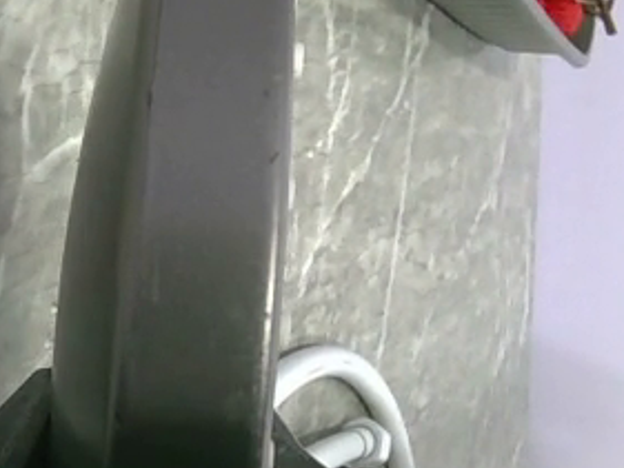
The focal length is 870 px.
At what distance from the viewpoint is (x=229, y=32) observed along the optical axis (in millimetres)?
73

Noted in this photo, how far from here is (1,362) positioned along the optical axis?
21.1 centimetres

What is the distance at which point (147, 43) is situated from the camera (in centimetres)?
7.1

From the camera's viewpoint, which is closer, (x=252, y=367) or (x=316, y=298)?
(x=252, y=367)

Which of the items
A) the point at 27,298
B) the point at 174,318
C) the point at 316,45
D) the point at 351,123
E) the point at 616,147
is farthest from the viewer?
the point at 616,147

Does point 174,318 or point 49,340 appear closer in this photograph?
point 174,318

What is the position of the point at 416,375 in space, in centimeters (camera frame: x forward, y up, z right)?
(53.7, -8.7, 6.2)

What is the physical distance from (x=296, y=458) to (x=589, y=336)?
841mm

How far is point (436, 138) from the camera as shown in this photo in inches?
21.77

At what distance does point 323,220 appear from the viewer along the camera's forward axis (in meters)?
0.398

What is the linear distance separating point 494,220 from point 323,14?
352mm

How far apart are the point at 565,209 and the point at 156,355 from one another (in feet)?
2.842

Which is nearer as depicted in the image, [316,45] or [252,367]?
[252,367]

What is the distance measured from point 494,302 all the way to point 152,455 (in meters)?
0.669

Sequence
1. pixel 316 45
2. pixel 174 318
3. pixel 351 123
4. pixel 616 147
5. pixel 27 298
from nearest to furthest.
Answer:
pixel 174 318, pixel 27 298, pixel 316 45, pixel 351 123, pixel 616 147

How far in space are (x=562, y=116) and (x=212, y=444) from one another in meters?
0.863

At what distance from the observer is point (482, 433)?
70.8 cm

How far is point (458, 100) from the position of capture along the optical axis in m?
0.596

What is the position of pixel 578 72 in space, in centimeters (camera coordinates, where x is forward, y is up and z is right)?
(88.0, 15.2, 24.9)

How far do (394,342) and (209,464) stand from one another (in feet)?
1.409

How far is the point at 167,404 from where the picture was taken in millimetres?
67

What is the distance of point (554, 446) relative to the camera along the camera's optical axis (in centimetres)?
92.4

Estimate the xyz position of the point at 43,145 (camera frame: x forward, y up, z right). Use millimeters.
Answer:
(224, 23, -71)
